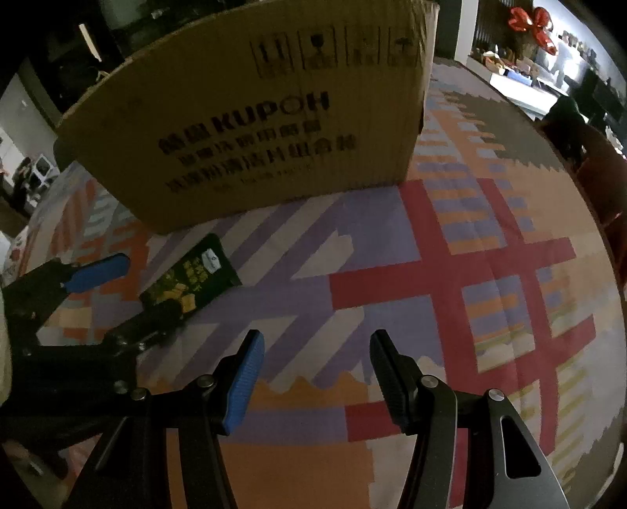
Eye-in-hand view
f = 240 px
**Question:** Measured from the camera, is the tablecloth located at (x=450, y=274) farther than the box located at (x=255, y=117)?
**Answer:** Yes

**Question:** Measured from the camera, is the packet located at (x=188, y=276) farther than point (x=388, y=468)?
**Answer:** Yes

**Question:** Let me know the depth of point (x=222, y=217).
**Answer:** About 19.3 centimeters

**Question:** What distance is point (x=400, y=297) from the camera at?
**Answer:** About 15.1 centimeters

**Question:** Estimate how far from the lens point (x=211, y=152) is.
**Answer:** About 12.5 centimeters

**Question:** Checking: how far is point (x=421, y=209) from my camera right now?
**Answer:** About 17.5 centimeters

